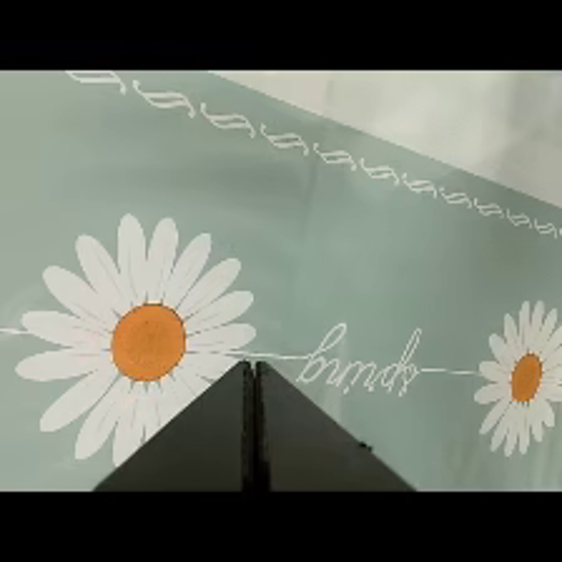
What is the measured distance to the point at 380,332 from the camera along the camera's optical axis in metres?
0.37

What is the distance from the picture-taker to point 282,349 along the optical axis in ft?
1.08

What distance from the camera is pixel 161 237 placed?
28.4 cm

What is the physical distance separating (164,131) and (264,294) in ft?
0.32

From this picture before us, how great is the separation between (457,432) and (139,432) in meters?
0.24

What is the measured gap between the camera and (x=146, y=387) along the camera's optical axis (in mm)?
288

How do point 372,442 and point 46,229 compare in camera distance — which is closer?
point 46,229

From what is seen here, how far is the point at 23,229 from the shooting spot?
251 mm

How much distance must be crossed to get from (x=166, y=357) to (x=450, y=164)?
222 mm

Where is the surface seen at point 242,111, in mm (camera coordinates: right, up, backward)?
(-10, 89, -300)

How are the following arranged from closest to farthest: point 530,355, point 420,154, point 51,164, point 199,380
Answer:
point 51,164 < point 199,380 < point 420,154 < point 530,355

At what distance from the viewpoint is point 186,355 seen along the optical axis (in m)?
0.30

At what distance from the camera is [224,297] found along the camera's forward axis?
307 mm

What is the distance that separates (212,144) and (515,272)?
0.849 ft

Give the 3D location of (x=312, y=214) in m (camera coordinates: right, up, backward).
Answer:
(0.028, 0.042, -0.331)

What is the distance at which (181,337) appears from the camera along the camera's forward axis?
296 millimetres

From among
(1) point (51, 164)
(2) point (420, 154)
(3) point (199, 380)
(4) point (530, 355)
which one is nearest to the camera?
(1) point (51, 164)

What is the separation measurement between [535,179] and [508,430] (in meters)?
0.19

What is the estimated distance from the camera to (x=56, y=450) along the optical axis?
268mm

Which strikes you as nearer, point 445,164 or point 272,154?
point 272,154

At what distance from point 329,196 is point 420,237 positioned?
7.7 centimetres

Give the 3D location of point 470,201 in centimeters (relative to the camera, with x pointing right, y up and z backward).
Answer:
(13.9, 5.9, -40.1)

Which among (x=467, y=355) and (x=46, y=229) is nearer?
(x=46, y=229)
